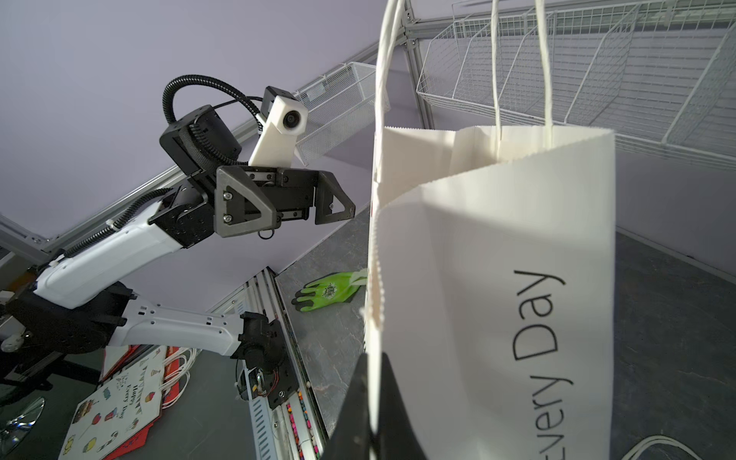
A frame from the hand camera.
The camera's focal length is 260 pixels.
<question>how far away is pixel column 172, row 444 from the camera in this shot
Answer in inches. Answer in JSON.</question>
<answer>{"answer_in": 23.3}</answer>
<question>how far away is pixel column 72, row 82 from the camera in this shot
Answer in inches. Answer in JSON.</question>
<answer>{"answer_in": 19.3}</answer>
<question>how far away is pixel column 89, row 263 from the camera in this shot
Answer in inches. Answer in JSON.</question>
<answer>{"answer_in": 12.3}</answer>
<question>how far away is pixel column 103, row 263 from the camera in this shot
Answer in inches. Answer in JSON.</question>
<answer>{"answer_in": 12.5}</answer>
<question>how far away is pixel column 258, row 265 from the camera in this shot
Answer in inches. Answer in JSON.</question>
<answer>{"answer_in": 33.3}</answer>
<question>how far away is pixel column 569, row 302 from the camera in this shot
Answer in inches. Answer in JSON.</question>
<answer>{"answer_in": 4.3}</answer>
